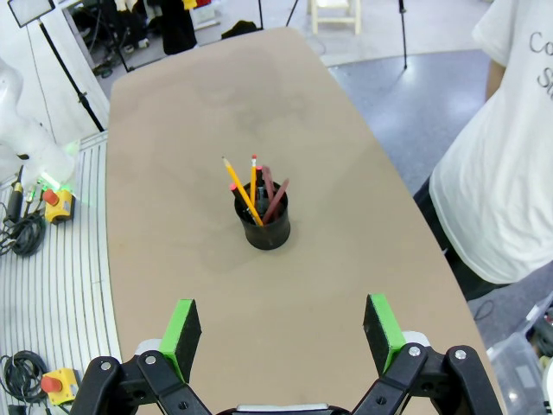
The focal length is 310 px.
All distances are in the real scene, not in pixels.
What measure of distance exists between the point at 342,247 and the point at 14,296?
3.012ft

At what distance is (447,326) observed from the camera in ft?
1.480

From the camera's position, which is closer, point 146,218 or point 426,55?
point 146,218

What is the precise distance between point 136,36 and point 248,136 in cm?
284.5

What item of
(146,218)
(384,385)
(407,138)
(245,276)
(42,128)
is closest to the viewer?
(384,385)

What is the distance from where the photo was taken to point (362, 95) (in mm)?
2038

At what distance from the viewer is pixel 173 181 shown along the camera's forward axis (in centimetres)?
63.1

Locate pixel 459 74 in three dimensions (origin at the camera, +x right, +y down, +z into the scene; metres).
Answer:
(1.525, -1.166, 2.128)

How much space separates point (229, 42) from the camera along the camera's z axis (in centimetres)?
86.8

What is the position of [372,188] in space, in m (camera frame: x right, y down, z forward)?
(0.186, -0.051, 0.588)

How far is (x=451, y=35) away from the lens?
243.4 centimetres

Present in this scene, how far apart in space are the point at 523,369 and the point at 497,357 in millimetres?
170

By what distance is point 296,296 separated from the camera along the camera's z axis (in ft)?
1.647

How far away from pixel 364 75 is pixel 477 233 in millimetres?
1949

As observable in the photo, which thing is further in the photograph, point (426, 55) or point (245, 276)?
point (426, 55)

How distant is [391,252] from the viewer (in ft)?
1.720

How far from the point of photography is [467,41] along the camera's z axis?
2379 millimetres
